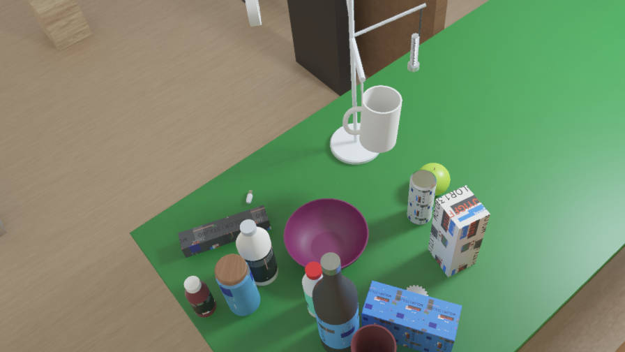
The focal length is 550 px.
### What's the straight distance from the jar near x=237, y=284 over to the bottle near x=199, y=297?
97 millimetres or so.

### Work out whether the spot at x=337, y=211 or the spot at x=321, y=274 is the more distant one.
The spot at x=337, y=211, it's more distant.

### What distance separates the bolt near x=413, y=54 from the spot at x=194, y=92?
Close to 1816 millimetres.

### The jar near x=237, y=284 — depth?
It's about 1008 millimetres away.

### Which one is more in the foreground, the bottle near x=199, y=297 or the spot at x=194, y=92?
The bottle near x=199, y=297 is the nearer one.

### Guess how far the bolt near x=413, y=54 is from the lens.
It's roughly 1143 millimetres from the lens.

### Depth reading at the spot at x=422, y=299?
About 997 millimetres from the camera.

